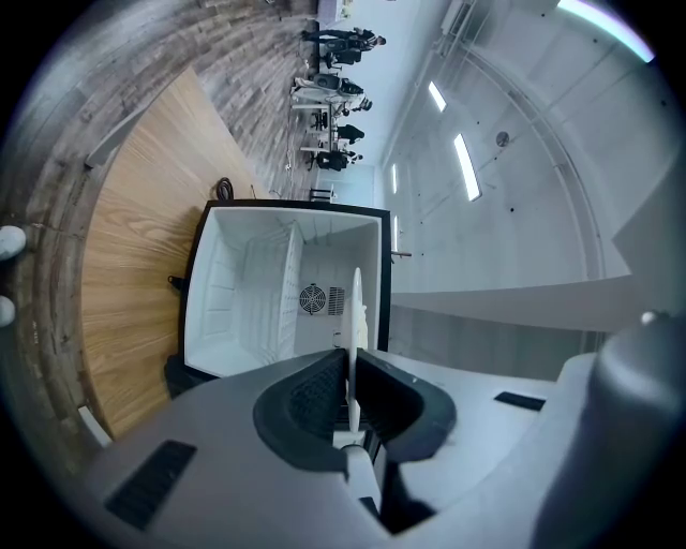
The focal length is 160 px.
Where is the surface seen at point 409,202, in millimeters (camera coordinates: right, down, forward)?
(2116, -2333, 4888)

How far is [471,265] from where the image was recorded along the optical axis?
2543 millimetres

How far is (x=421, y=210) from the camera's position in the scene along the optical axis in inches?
167.46

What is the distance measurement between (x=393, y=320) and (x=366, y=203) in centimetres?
392.7

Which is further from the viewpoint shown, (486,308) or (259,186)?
(486,308)

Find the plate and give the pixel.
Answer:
[355, 305]

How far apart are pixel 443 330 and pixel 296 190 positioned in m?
4.451

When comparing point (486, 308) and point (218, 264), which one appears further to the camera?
point (486, 308)

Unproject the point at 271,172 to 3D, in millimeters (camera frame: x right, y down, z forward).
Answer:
(-1133, -1544, 2121)

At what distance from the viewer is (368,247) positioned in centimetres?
39.1

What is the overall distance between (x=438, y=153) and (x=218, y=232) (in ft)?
16.004

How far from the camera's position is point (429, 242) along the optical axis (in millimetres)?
3924

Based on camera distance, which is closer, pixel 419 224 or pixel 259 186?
pixel 259 186

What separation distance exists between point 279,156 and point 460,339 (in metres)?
4.584

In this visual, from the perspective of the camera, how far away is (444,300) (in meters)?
1.369

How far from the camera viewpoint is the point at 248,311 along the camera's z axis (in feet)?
1.471

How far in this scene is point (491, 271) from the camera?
6.830 feet

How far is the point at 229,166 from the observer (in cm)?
40.3
